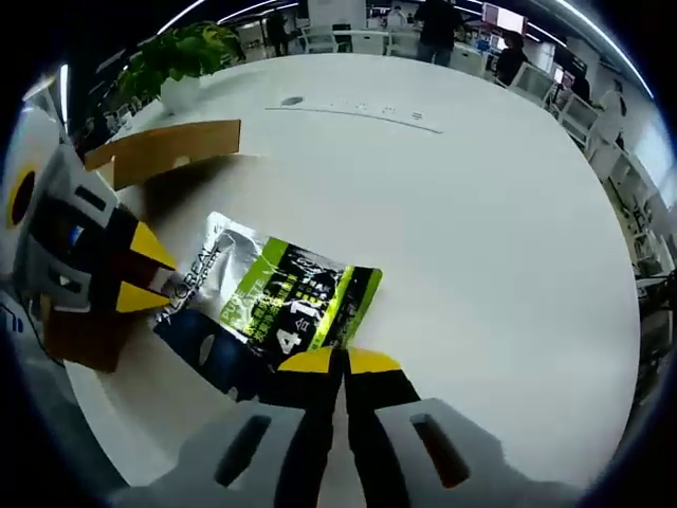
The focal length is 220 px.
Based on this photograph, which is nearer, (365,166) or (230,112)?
(365,166)

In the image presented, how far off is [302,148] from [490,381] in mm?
279

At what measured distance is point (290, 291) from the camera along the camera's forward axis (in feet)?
0.48

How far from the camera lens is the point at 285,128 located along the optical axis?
0.27 m

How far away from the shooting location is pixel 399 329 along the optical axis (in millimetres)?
129

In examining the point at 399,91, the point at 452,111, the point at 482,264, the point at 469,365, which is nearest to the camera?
the point at 469,365

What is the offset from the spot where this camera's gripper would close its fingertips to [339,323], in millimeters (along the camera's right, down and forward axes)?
(-12, -10, 5)

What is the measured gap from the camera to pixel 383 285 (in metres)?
0.14

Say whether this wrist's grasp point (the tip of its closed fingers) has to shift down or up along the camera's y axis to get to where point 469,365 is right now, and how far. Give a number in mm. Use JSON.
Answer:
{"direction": "down", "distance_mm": 18}

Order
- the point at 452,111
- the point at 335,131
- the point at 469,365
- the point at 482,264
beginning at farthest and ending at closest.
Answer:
the point at 452,111 → the point at 335,131 → the point at 482,264 → the point at 469,365

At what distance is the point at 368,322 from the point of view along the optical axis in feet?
0.43

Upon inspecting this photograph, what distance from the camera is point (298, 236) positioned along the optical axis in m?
0.17

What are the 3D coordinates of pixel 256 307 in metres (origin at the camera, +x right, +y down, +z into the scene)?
(-0.056, 0.039, 0.141)

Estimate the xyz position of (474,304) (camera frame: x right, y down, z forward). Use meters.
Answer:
(0.094, 0.037, 0.131)

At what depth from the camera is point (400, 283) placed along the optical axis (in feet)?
0.47

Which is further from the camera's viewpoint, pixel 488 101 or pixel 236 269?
pixel 488 101

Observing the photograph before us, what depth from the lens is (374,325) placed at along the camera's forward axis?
0.430 ft

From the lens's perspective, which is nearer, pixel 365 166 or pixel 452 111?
pixel 365 166

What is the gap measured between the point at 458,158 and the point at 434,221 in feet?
0.37

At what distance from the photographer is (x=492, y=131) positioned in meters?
0.26

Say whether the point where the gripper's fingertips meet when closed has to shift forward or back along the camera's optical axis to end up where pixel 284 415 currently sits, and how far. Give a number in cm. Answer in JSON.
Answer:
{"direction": "back", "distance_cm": 7.7}

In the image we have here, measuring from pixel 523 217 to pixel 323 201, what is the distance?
0.660 ft

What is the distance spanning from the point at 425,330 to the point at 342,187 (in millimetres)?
136

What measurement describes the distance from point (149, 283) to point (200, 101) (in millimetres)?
612

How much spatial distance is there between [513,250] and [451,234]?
6.4cm

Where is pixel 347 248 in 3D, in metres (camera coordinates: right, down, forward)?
(0.006, -0.002, 0.161)

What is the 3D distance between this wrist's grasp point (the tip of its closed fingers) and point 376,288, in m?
0.04
